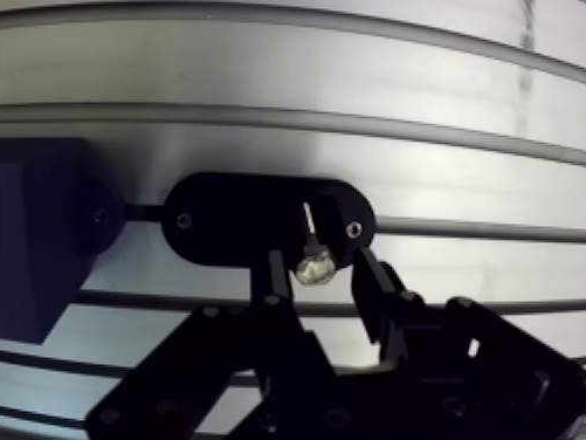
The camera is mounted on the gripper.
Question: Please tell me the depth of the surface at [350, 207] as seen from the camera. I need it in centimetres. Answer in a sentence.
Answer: Along the camera's viewing axis, the surface at [350, 207] is 21.7 cm out.

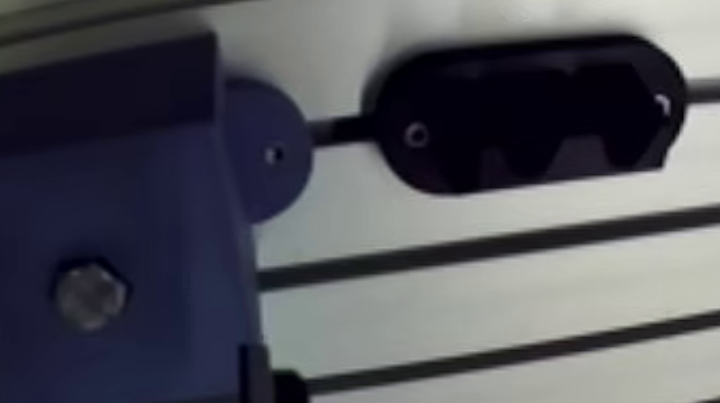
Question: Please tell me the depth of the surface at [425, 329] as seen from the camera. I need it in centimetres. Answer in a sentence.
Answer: Along the camera's viewing axis, the surface at [425, 329] is 29.4 cm out.

